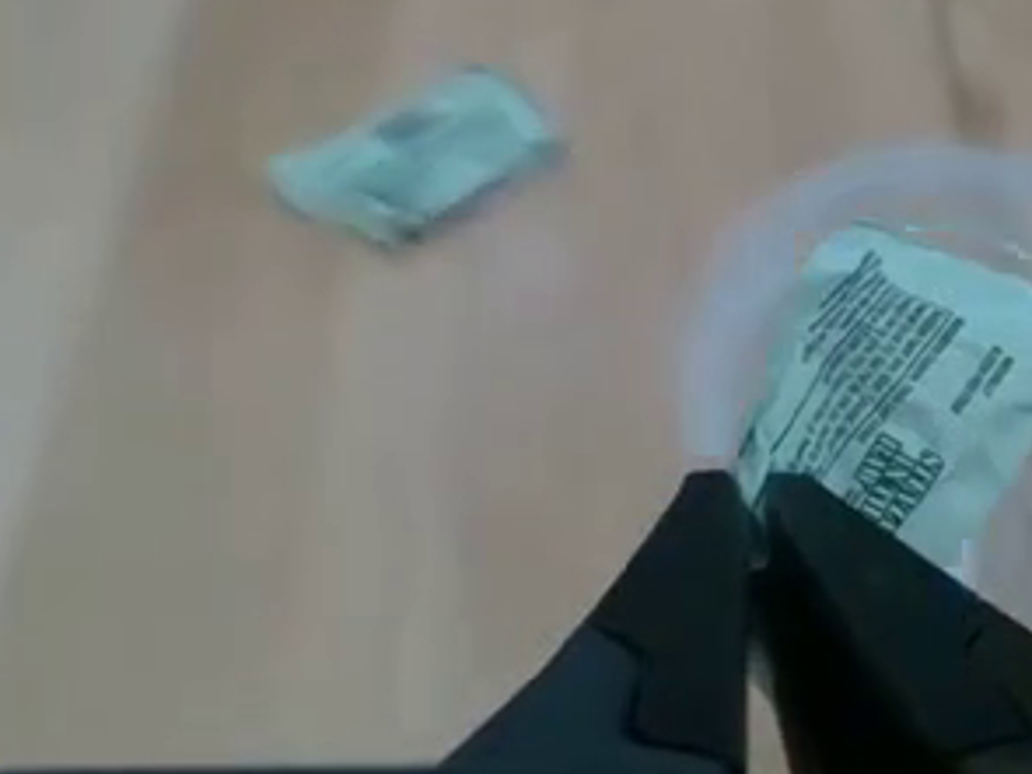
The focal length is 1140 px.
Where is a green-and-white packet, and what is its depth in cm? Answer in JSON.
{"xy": [397, 173], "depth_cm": 24.3}
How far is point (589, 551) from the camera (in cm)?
20.7
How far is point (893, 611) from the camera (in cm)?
7.6
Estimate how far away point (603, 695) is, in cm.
6.5
